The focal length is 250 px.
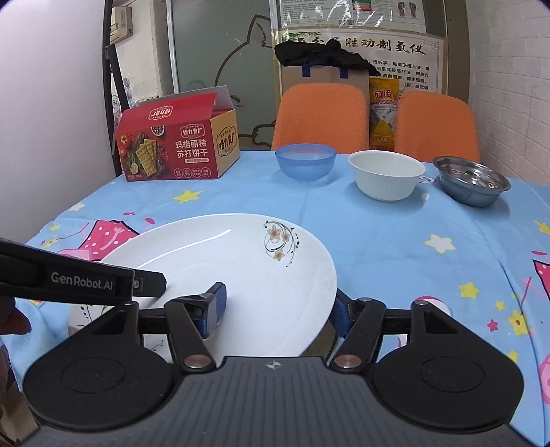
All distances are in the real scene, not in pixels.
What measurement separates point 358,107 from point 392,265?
0.746 meters

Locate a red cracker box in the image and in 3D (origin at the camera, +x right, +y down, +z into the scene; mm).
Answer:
(175, 148), at (-176, -135, 415)

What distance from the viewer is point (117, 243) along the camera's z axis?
0.279 metres

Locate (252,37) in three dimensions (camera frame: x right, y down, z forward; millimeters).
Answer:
(-128, -1060, 1173)

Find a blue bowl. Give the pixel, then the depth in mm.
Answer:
(305, 161), 356 mm

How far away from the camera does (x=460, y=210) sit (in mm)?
292

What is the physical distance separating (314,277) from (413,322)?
0.242 ft

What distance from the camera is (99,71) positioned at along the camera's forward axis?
50.2 cm

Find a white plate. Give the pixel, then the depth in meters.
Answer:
(241, 261), 0.182 meters

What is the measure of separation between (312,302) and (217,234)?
3.97 inches

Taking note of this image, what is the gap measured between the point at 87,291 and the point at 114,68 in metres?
0.713

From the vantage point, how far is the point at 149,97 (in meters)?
1.550

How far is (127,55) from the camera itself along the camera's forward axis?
1405 mm

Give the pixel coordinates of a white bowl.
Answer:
(386,175)

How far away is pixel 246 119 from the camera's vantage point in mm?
1466

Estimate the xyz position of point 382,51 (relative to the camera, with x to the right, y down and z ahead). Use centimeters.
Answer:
(54.5, -87.9, 99.8)

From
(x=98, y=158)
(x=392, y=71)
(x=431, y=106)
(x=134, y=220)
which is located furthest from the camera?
(x=392, y=71)

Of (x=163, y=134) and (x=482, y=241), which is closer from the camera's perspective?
(x=482, y=241)

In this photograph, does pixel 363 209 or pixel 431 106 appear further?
pixel 431 106

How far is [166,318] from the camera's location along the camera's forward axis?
0.078 metres

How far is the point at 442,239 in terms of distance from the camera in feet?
0.806

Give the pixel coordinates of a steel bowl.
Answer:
(471,180)
